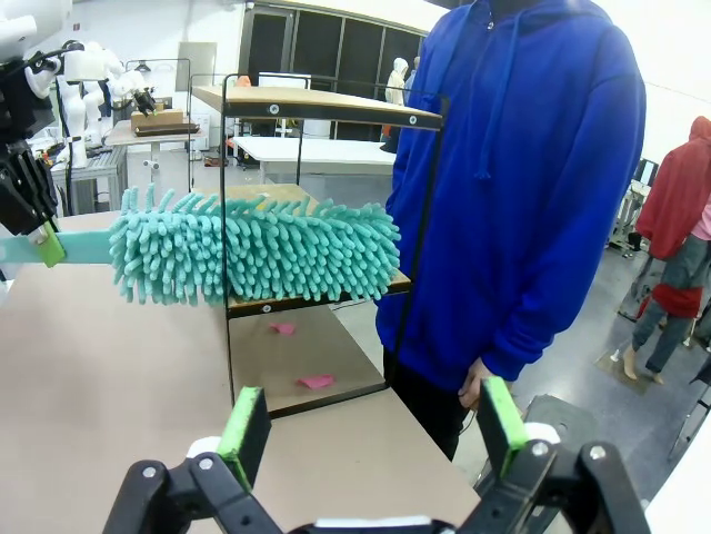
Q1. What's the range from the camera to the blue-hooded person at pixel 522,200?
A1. 47.4 cm

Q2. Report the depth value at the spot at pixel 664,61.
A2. 347.5 cm

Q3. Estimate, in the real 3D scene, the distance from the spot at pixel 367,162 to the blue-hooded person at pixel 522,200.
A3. 152.1 cm

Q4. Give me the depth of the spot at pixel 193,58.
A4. 517.3 cm

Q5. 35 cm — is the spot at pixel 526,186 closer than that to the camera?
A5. no

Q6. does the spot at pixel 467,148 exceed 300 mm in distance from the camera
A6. yes

